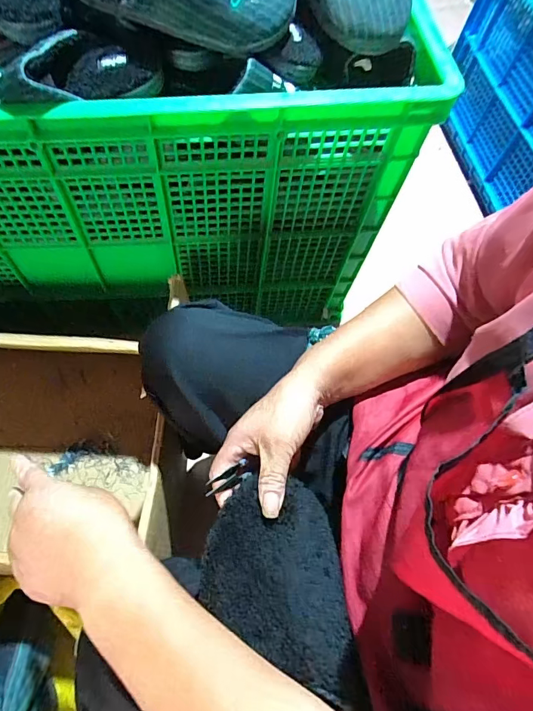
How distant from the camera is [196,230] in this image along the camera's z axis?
66.8 centimetres

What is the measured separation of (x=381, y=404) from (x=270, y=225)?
38.7 centimetres

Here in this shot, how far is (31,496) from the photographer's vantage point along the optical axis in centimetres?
29.4

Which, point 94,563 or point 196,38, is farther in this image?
point 196,38

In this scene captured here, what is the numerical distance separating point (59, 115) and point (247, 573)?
0.51 meters

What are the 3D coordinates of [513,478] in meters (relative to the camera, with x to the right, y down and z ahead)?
(0.128, 0.065, 0.229)

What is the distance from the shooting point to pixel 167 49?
48.6cm

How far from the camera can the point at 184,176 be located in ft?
1.87

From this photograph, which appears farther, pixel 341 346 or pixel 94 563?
pixel 341 346

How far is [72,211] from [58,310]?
275mm

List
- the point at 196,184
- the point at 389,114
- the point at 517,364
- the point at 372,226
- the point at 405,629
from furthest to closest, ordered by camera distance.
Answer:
the point at 372,226
the point at 196,184
the point at 389,114
the point at 405,629
the point at 517,364

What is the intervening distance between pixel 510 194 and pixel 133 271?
94.5 cm

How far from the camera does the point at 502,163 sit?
3.559 ft

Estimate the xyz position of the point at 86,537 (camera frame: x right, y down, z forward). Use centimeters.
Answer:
(-12.5, 12.6, 27.2)

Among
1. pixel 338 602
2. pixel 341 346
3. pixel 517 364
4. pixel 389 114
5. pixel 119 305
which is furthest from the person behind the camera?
pixel 119 305

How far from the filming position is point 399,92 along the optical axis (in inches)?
19.54

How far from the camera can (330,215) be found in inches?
26.81

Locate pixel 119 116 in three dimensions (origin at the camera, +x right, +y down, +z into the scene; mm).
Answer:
(-169, -270, 459)

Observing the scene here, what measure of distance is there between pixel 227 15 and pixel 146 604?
559 mm

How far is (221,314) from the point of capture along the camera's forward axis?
0.47m

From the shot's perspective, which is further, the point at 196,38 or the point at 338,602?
the point at 196,38

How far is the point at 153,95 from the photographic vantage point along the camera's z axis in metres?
0.47

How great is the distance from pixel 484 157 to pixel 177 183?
92.5 centimetres
